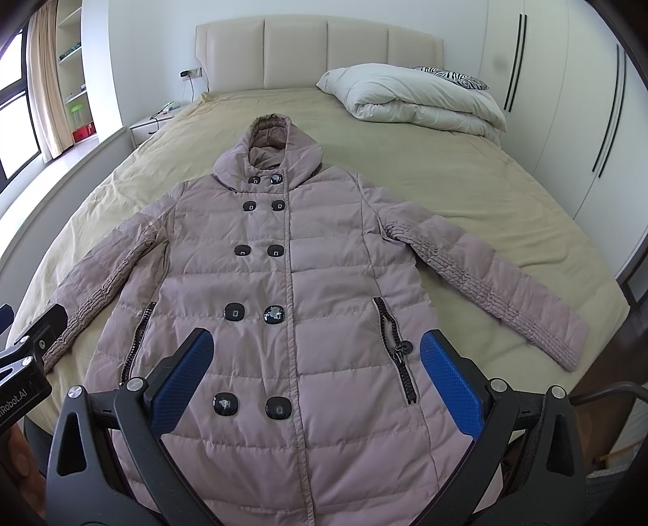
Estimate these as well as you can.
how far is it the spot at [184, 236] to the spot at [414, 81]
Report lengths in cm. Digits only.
103.7
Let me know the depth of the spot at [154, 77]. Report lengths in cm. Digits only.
124.9
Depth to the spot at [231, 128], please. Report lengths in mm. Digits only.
807
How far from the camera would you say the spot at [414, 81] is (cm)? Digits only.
79.5
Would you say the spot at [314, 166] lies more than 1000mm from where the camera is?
No.
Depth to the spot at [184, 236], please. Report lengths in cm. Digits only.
37.2
